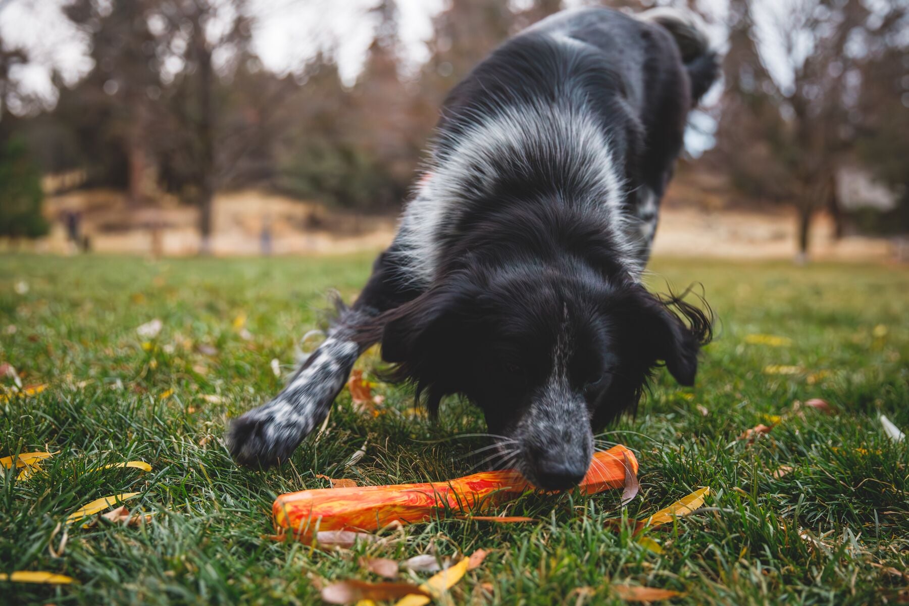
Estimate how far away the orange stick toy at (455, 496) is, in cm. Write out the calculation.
Edges: (273, 517), (639, 468)
Actual size ≈ 23.3 cm
Size in pixels = √((639 - 273)² + (517 - 468)²) = 369 px
Focal length ≈ 980 px
Depth = focal length × actual size / size in pixels = 980 × 23.3 / 369 = 61.9 cm
